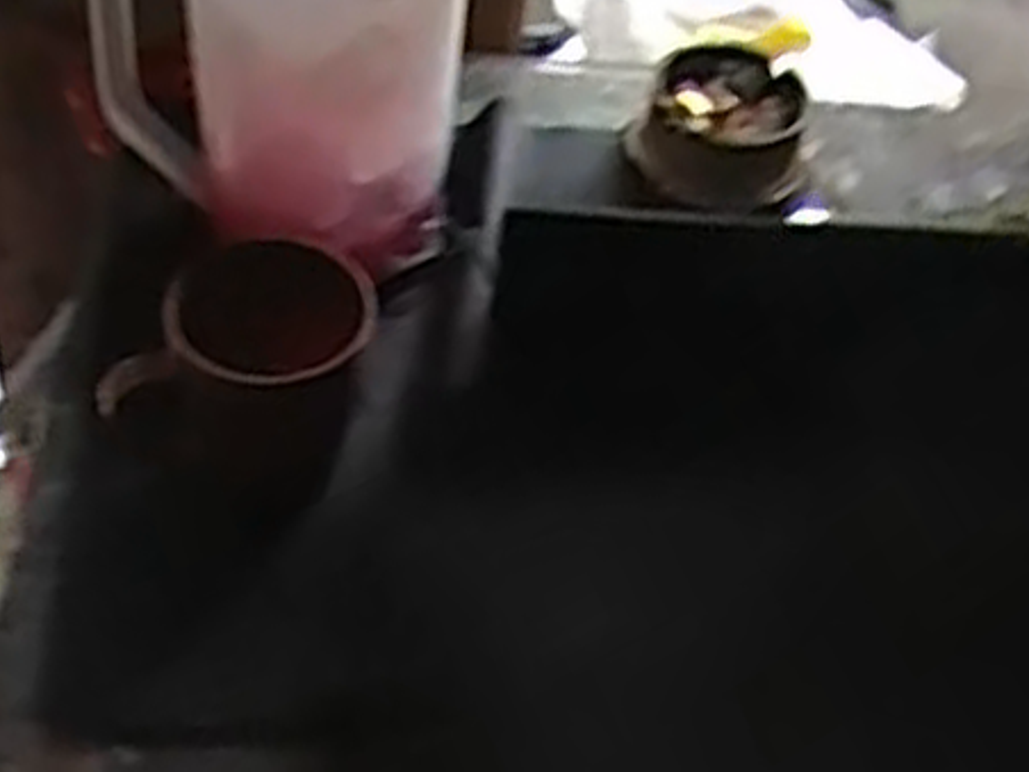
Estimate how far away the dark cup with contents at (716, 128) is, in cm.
84.5
